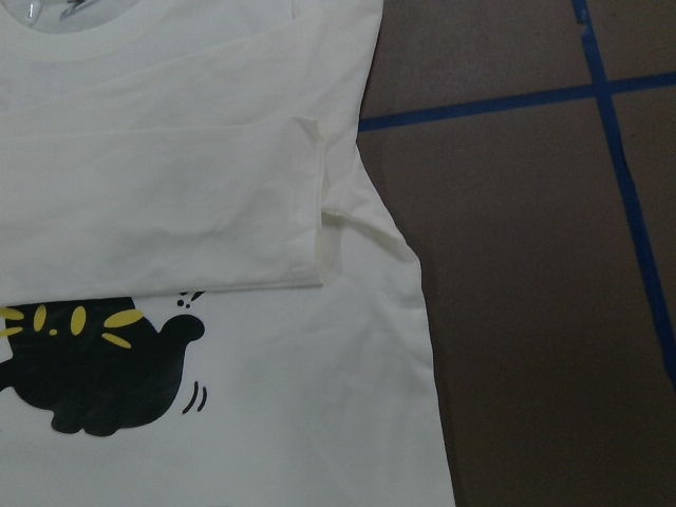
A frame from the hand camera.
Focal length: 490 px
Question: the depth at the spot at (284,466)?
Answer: About 30.4 cm.

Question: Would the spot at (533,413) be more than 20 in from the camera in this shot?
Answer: No.

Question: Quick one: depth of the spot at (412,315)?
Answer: About 31.4 cm.

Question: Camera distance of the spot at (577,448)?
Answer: About 28.7 cm.

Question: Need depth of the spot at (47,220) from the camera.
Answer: About 36.0 cm.

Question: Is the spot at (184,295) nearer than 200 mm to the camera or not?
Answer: No.

